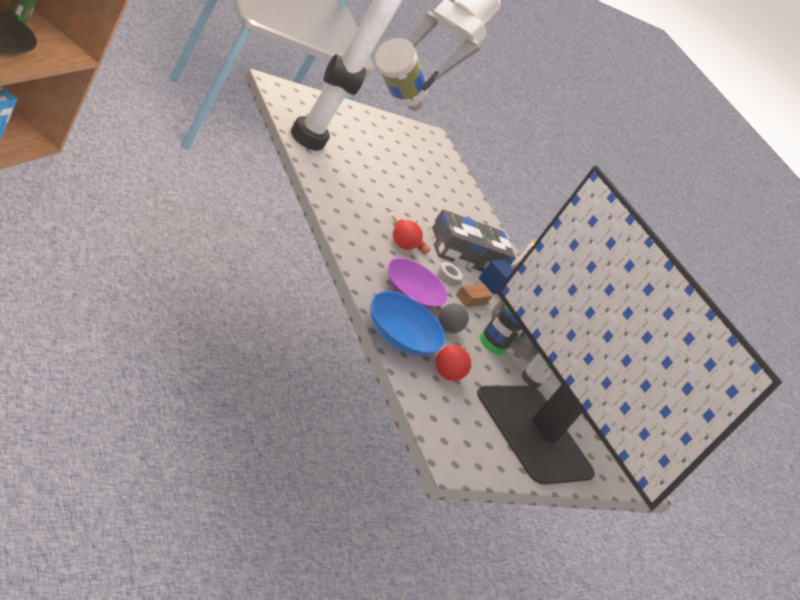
please estimate depth for the box at <469, 241>
roughly 7.4 feet

what is distance of the monitor at <621, 351> to the camera
roughly 6.0 feet

Estimate how far from the lens the block at <495, 275> is.
roughly 7.5 feet

Farther one, the point at <523, 238> or the point at <61, 476>?
the point at <523, 238>

